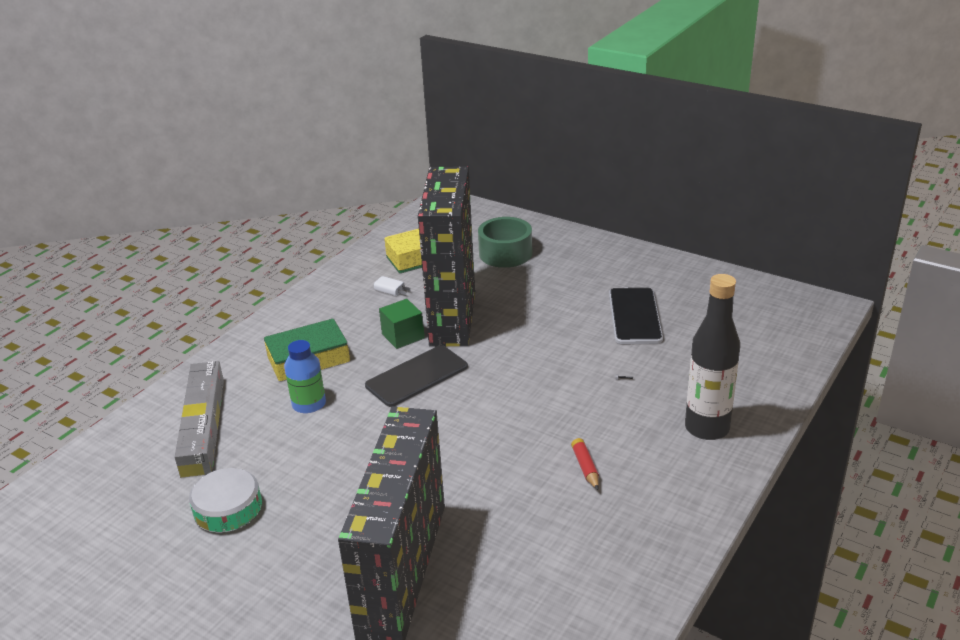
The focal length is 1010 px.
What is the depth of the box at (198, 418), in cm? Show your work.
Actual size: about 4.9 cm
Endpoints: (181, 417), (218, 421)
Size in pixels = sqrt((218 - 181)^2 + (421 - 417)^2) = 37 px
Distance = focal length * actual size / size in pixels = 1010 * 4.9 / 37 = 133.8 cm
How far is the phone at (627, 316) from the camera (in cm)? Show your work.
Actual size: about 7.3 cm
Endpoints: (612, 319), (657, 313)
Size in pixels = sqrt((657 - 612)^2 + (319 - 313)^2) = 45 px
Distance = focal length * actual size / size in pixels = 1010 * 7.3 / 45 = 163.8 cm
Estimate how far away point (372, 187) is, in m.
3.902
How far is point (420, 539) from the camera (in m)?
1.137
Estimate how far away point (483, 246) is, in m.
1.728
